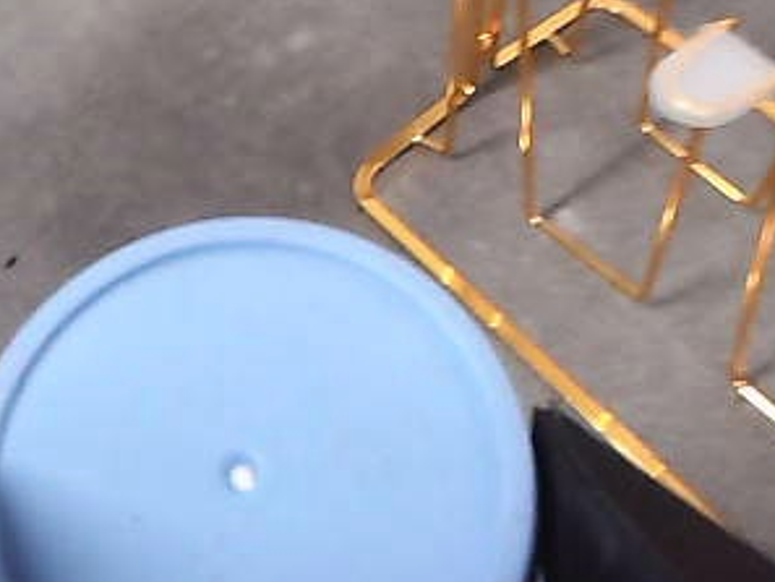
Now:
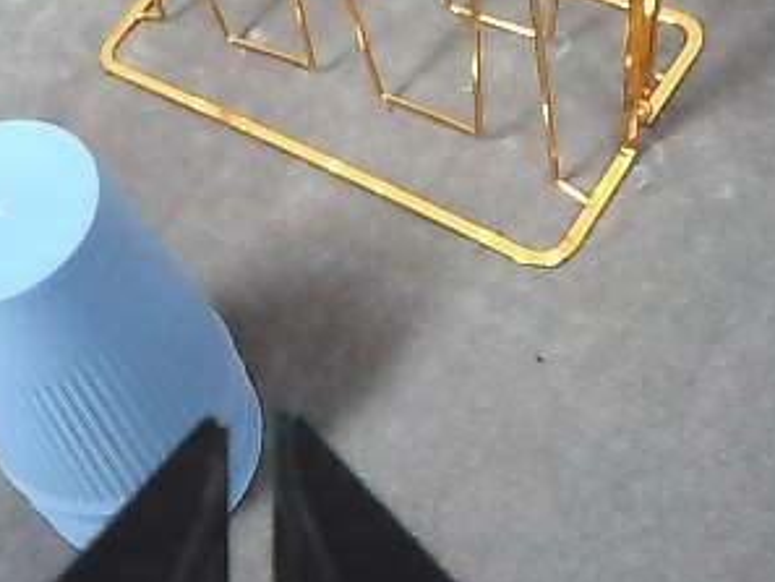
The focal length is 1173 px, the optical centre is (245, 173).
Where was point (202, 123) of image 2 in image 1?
hidden
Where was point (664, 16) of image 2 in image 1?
out of view
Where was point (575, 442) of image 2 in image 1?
out of view
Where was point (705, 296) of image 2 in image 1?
out of view
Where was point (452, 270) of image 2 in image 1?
out of view
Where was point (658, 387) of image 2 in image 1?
out of view
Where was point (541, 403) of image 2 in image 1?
out of view
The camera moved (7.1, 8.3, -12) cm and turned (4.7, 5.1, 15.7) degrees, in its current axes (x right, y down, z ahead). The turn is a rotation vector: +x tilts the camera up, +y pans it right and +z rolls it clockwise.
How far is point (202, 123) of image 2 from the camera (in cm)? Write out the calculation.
In image 1: hidden, so can't triangulate
Estimated depth: about 49.1 cm
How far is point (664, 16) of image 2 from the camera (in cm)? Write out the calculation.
In image 1: out of view, so can't triangulate
Estimated depth: about 46.9 cm
